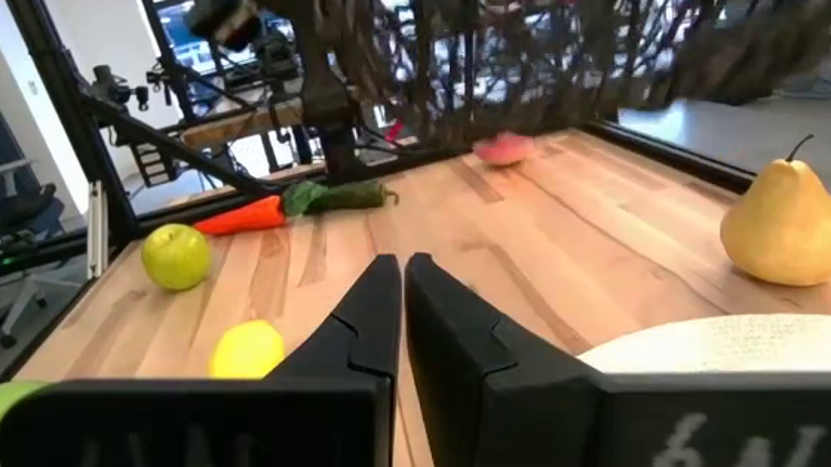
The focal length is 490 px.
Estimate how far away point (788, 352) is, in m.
0.286
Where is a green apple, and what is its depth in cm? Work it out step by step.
Location: (177, 252)
Endpoints: (176, 224), (176, 291)
Size in pixels = 291 - 224 = 67 px
Physical size ≈ 7.7 cm
Depth = focal length × physical size / size in pixels = 490 × 7.7 / 67 = 56.3 cm
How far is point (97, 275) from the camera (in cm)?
67.3
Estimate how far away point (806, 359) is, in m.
0.279
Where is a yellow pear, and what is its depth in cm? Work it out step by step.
Location: (779, 229)
Endpoints: (760, 172), (807, 285)
Size in pixels = √((807 - 760)² + (285 - 172)²) = 122 px
Physical size ≈ 8.1 cm
Depth = focal length × physical size / size in pixels = 490 × 8.1 / 122 = 32.5 cm
